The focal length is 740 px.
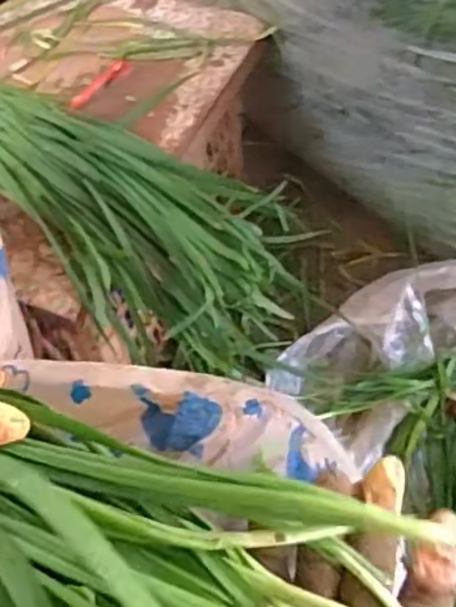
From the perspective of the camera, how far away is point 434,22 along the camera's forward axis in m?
0.600

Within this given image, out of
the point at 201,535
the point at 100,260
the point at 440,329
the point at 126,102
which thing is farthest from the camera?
the point at 440,329

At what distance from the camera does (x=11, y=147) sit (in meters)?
0.683

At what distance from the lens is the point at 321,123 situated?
857mm

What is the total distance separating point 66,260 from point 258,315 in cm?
17.9

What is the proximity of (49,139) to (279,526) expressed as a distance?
1.653ft

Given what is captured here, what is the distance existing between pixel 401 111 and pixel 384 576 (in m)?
0.532

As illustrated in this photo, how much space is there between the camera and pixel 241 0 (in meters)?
0.794

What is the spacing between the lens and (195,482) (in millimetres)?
275

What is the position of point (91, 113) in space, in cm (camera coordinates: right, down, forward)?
(-14.3, -19.7, 76.6)

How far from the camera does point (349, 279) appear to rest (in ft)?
3.086

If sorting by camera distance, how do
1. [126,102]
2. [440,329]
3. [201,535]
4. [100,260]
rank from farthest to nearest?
[440,329] → [126,102] → [100,260] → [201,535]

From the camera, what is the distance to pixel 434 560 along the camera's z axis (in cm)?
33.9

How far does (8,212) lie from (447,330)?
49.6 centimetres

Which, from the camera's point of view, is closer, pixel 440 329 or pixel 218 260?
pixel 218 260

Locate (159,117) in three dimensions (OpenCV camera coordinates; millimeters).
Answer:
(-69, -186, 741)

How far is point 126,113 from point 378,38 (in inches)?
10.09

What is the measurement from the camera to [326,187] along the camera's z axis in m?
1.003

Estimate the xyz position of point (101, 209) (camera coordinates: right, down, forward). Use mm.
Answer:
(-114, -84, 660)

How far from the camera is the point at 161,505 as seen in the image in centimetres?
27.9

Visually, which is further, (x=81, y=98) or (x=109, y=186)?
(x=81, y=98)

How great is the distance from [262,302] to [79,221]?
0.595 feet
